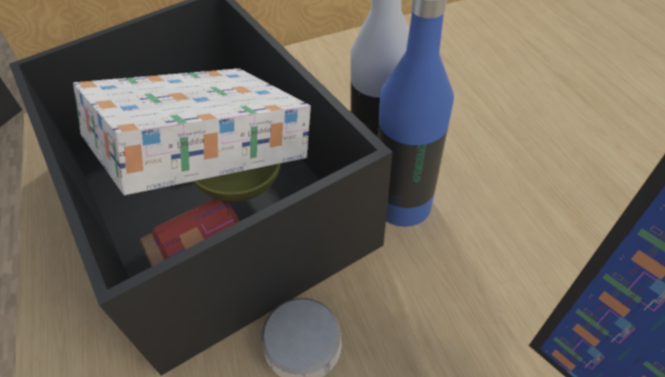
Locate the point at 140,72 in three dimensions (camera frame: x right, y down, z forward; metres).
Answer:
(-0.281, -0.169, 0.716)

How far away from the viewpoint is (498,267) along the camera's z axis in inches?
23.75

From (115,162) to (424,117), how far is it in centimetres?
29.6

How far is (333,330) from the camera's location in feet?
1.707

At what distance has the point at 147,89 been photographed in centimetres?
52.3

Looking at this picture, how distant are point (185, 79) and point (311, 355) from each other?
1.111 ft

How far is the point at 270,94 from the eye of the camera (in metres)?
0.544

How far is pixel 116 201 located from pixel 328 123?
329mm

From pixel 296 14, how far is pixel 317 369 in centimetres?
78.3

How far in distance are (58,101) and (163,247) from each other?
30.7 cm

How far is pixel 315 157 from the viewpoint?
26.25 inches

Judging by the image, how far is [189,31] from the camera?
0.718m

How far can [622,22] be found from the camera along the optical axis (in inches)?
35.90

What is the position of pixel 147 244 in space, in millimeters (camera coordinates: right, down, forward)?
(-202, 61, 532)

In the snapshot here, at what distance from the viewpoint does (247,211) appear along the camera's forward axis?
0.664 metres

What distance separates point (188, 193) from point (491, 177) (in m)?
0.421

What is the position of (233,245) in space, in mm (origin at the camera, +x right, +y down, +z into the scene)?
(-91, 52, 448)

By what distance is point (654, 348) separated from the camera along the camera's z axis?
338 millimetres
